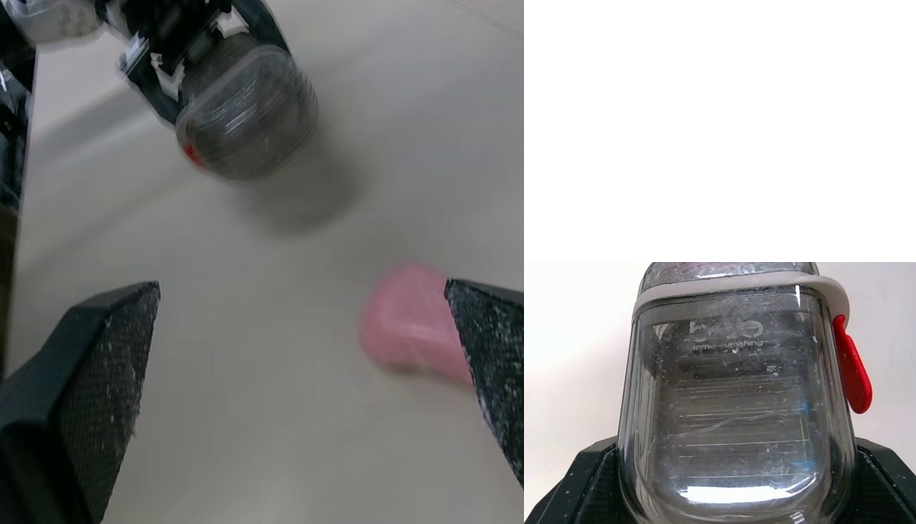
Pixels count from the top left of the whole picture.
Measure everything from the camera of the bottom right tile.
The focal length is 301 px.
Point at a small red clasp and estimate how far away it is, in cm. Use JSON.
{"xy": [852, 366], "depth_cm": 9.2}
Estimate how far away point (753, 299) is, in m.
0.09
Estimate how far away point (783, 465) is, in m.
0.07
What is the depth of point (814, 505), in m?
0.07
